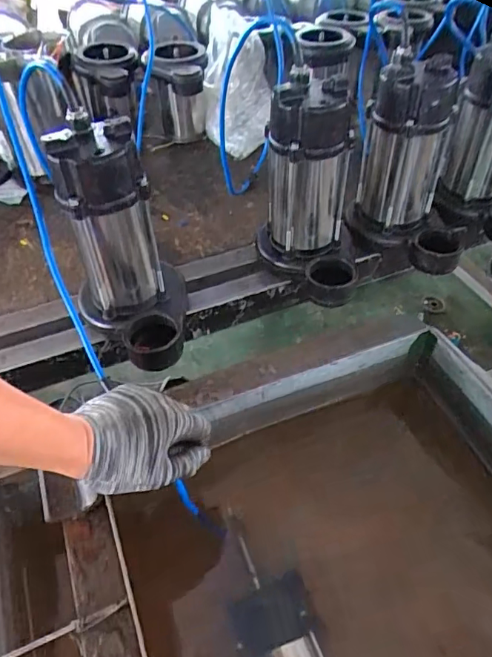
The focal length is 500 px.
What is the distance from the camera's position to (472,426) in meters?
0.61

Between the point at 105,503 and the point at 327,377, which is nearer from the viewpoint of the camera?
the point at 105,503

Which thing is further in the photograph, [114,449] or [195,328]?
[195,328]

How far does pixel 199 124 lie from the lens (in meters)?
1.00

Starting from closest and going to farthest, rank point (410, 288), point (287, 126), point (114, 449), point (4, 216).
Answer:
point (114, 449) → point (287, 126) → point (4, 216) → point (410, 288)

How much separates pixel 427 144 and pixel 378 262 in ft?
0.57

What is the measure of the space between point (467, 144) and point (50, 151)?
23.57 inches

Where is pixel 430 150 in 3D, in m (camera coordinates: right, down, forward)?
(0.245, -0.236, 0.659)

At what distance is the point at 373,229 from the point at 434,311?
125.4cm

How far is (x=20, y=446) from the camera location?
0.37 metres

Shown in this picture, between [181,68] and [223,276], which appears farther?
[181,68]

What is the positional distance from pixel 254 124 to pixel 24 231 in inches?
19.48

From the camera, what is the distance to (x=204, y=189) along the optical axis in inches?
35.41

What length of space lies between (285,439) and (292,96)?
0.44 m

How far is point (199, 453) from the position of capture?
1.566ft

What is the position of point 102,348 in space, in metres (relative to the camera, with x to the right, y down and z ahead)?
(-0.186, 0.026, 0.641)

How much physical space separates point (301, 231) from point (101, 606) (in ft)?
1.63

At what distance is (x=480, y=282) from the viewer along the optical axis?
1688 mm

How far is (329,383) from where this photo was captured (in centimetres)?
63.6

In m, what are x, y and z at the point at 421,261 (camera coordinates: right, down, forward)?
(0.243, -0.092, 0.683)

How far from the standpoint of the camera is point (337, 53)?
98.7 centimetres

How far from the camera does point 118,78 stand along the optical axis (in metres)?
0.90

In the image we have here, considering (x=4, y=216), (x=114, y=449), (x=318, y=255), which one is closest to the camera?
(x=114, y=449)
